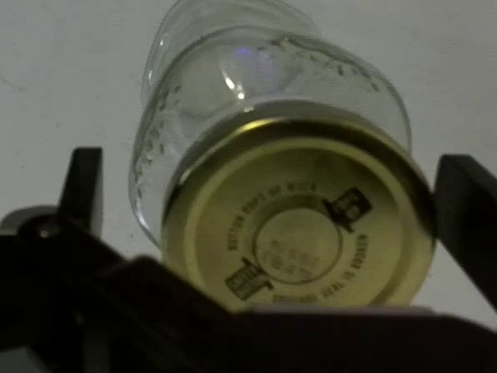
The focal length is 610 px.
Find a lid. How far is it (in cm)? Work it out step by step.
Position in the image: (298, 218)
Opposite edges: (167, 208), (432, 202)
Apparent size = √((432 − 167)² + (208 − 202)²) = 265 px
Physical size ≈ 6.2 cm
Distance from the camera = focal length × physical size / apparent size = 610 × 6.2 / 265 = 14.3 cm
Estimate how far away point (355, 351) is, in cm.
8.8
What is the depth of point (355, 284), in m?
0.145
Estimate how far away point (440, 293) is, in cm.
35.5
